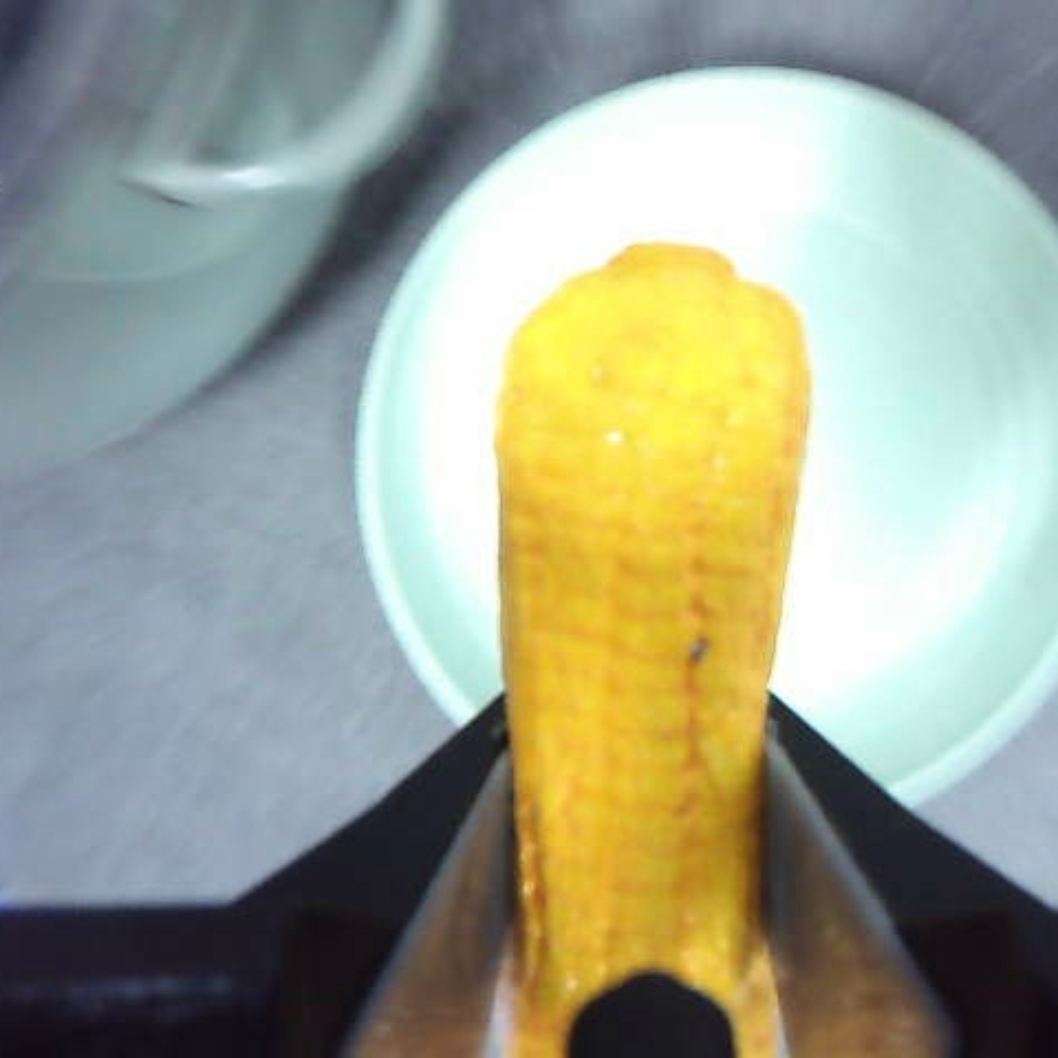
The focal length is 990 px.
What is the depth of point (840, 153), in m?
0.258
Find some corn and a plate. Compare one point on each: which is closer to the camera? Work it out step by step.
Corn: pixel (655, 391), depth ≈ 9.3 cm
Plate: pixel (964, 486), depth ≈ 28.5 cm
Comparison: 9.3 < 28.5
Answer: corn
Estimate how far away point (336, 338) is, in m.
0.281
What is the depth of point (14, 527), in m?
0.286
